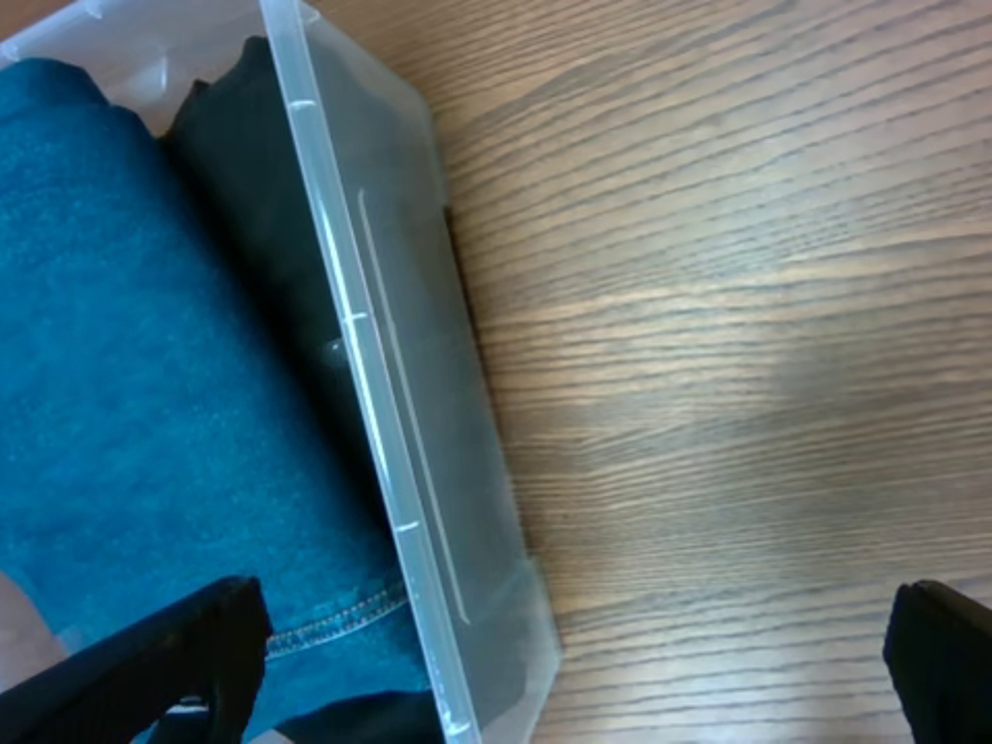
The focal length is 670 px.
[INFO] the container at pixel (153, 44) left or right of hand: left
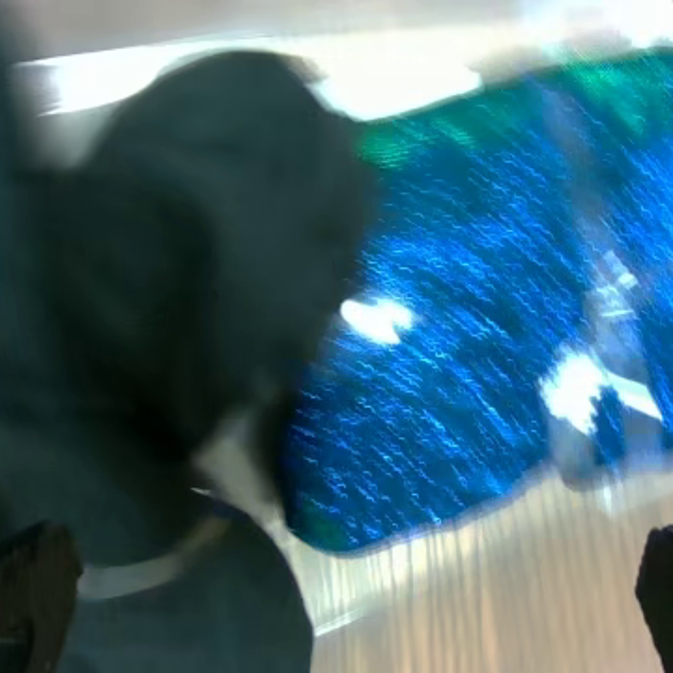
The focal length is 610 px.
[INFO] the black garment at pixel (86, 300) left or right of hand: left
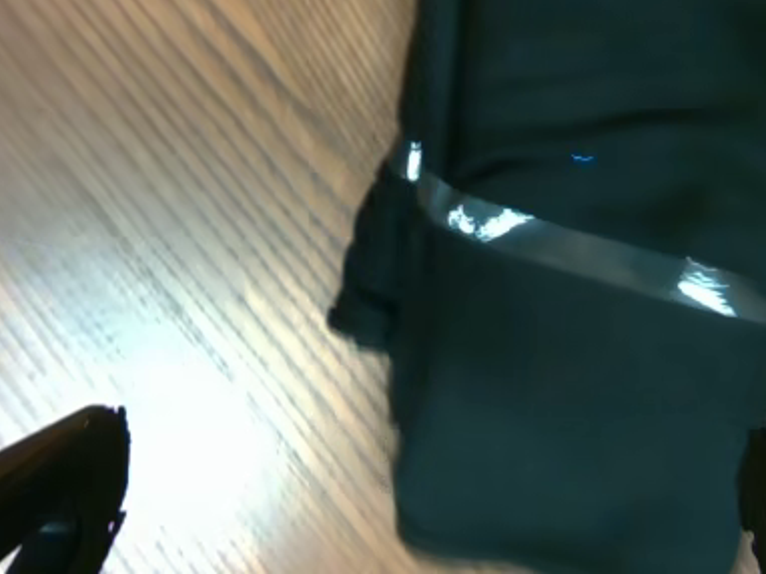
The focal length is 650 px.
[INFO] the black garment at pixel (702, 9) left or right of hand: right
